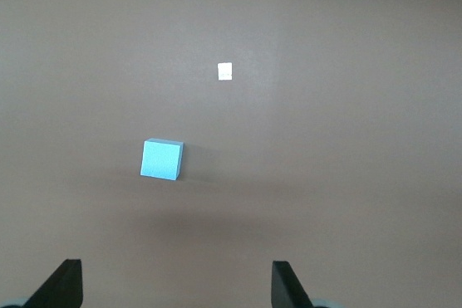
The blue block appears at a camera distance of 21.1 inches.
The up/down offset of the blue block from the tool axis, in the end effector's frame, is 0.6 inches up.
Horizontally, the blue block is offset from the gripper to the left.
